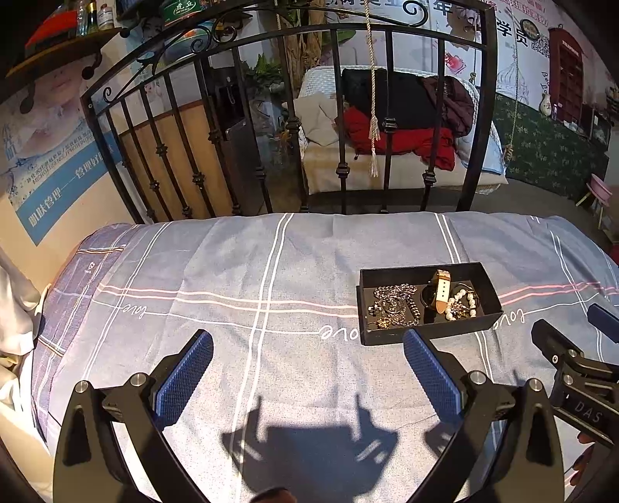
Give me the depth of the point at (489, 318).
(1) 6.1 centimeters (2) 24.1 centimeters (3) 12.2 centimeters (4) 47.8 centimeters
2
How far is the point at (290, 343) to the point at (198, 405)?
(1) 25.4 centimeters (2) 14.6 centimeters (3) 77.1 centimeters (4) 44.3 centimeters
2
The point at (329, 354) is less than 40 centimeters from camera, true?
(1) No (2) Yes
2
